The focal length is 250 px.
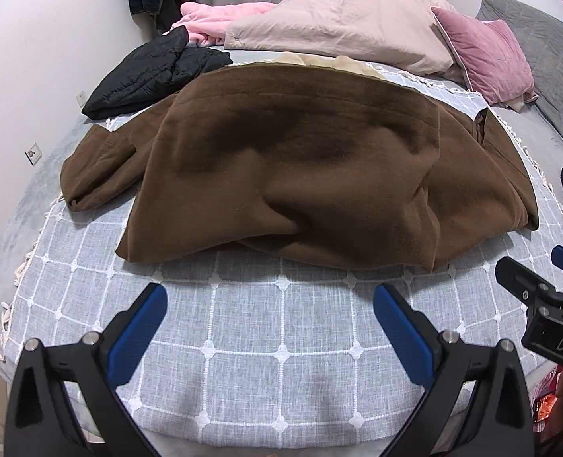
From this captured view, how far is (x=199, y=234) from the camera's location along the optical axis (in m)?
0.206

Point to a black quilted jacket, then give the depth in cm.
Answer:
[155, 74], 39.0 cm

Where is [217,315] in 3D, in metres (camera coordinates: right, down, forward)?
(-0.058, 0.081, 0.214)

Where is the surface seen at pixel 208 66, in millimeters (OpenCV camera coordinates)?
(-160, -362, 449)

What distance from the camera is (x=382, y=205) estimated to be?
0.191 metres

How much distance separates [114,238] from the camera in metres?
0.257

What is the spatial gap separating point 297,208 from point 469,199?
205mm

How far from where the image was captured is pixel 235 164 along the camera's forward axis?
196mm

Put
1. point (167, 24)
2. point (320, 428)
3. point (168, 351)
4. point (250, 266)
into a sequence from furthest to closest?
point (167, 24) → point (250, 266) → point (168, 351) → point (320, 428)

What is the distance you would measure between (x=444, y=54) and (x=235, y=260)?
0.945 metres

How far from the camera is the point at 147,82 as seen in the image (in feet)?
1.290

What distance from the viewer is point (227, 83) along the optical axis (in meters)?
0.174

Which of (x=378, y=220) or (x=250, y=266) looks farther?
(x=250, y=266)

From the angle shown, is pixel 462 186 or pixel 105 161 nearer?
pixel 462 186

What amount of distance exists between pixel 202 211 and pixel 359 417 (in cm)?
22.8

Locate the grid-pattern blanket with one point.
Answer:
(279, 349)

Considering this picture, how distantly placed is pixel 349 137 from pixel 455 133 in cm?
18.2

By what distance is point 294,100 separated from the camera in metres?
0.177

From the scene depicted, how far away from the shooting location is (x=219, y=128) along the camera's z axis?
7.14 inches

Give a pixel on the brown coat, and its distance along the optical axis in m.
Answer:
[310,174], 0.197 m
